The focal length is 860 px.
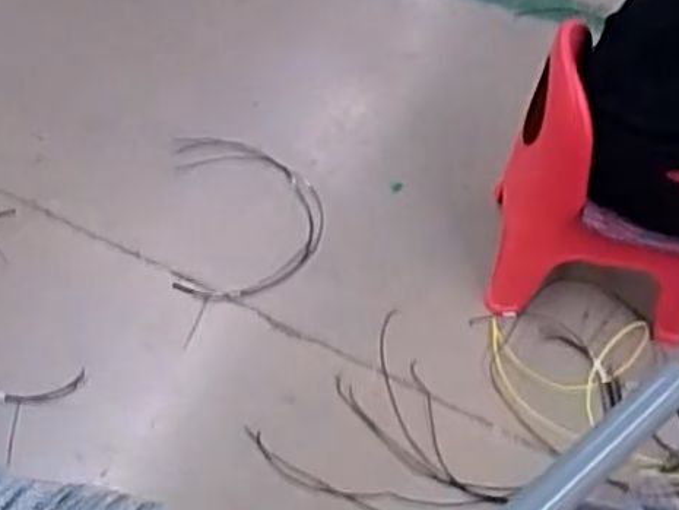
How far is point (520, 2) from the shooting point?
212.0 centimetres

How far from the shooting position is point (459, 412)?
1.499 meters

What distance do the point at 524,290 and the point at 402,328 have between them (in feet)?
0.738

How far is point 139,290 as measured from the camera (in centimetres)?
163.6

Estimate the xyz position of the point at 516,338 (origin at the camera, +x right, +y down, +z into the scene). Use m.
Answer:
(0.314, 0.148, 1.609)

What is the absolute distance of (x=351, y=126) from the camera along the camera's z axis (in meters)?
1.871

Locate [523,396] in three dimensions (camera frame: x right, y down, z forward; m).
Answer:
(0.304, 0.235, 1.501)

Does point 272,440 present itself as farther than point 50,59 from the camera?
No

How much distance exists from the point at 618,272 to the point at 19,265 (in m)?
1.097

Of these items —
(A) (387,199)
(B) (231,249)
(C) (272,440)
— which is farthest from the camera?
(A) (387,199)

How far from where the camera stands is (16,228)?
1707mm

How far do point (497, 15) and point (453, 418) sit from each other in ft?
3.551

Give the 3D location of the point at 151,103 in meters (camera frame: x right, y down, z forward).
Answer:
(-0.426, -0.344, 1.915)

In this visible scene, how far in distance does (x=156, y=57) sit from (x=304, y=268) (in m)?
0.689

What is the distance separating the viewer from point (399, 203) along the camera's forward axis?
6.109 ft

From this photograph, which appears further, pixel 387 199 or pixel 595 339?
pixel 387 199

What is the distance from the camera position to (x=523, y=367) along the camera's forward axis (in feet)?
5.067

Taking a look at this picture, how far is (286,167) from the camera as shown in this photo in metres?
1.829

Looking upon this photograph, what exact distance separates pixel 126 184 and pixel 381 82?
63.0cm

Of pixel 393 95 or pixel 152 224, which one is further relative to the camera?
pixel 393 95

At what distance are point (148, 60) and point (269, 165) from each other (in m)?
0.436

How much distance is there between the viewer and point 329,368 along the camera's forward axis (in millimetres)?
1546

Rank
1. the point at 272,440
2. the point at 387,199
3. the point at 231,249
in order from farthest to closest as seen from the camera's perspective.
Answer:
1. the point at 387,199
2. the point at 231,249
3. the point at 272,440
